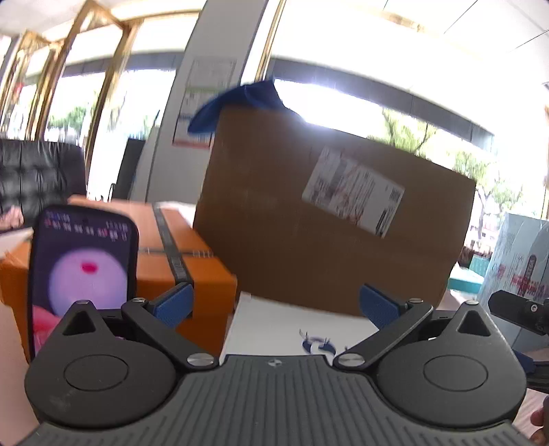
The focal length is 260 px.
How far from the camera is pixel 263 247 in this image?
363mm

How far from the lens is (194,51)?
4.853 feet

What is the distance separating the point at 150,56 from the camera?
2228 millimetres

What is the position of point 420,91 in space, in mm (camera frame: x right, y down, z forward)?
(2168, -1970, 3014)

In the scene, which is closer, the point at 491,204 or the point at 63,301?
the point at 63,301

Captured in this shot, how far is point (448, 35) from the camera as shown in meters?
1.586

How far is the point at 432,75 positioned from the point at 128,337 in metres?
3.741

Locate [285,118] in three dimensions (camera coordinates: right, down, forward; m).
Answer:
(0.015, -0.147, 0.338)

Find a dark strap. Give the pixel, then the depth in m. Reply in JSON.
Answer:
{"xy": [178, 254], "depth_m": 0.236}

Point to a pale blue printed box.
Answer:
(515,261)

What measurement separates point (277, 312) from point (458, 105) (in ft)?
13.700

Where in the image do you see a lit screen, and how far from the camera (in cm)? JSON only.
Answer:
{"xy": [82, 274], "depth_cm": 13.4}

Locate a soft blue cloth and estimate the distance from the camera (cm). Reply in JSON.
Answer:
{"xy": [237, 103], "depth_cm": 33.2}

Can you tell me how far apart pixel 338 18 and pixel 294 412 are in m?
3.095

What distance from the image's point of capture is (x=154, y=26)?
2010mm

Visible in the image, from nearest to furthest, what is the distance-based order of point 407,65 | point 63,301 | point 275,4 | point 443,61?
1. point 63,301
2. point 275,4
3. point 443,61
4. point 407,65

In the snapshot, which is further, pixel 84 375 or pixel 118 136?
pixel 118 136

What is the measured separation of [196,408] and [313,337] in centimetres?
29.7

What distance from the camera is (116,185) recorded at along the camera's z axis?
2029mm

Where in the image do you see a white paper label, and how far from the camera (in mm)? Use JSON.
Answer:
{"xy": [353, 196], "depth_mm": 343}

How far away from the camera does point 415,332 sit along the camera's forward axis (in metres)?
0.075

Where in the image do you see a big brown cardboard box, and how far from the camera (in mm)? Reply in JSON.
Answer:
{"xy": [329, 220], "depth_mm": 350}

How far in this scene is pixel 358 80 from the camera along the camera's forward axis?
10.605ft
